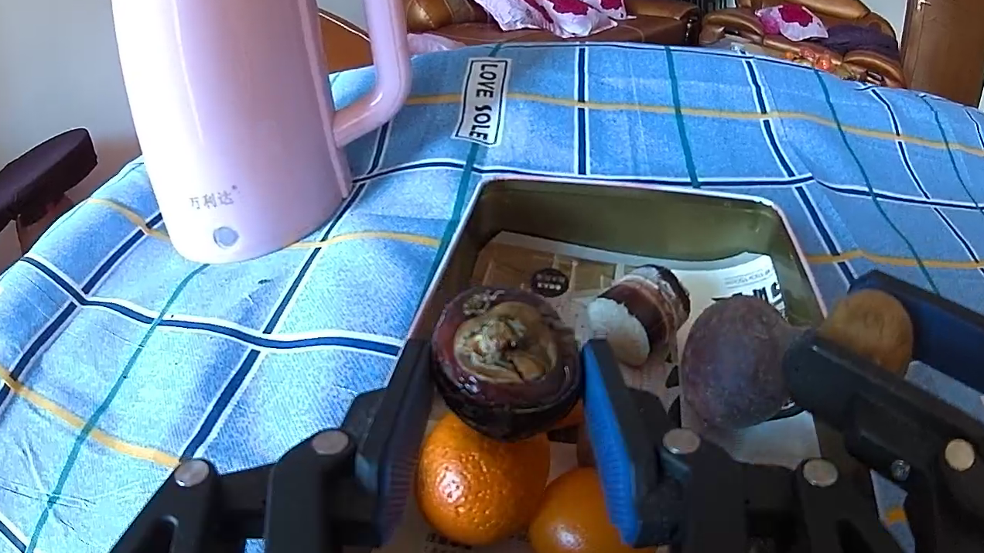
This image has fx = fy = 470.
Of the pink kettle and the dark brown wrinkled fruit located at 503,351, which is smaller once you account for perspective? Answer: The dark brown wrinkled fruit
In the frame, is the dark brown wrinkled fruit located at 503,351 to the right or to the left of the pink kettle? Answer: Right
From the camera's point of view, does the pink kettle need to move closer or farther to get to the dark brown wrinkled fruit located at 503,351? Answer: Closer
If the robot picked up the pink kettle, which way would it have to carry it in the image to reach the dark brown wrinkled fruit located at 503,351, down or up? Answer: Down
